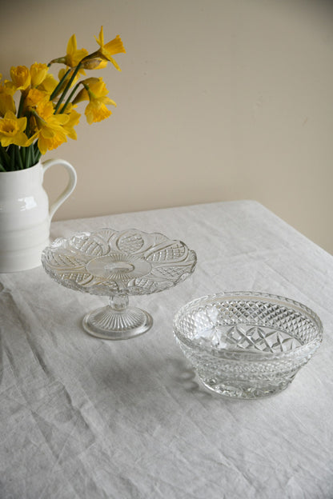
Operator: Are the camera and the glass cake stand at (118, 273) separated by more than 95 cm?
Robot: yes
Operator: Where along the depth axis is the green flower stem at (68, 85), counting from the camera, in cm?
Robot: The camera is separated from the green flower stem at (68, 85) by 141.6 cm.
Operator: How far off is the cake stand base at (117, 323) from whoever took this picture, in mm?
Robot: The distance between the lens and the cake stand base at (117, 323) is 1310 mm.
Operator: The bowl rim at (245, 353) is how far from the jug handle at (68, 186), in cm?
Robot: A straight line from the jug handle at (68, 186) to the bowl rim at (245, 353) would be 53.8 cm long.
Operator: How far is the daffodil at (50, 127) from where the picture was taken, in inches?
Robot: The camera is separated from the daffodil at (50, 127) by 53.7 in.
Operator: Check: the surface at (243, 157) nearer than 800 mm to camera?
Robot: no
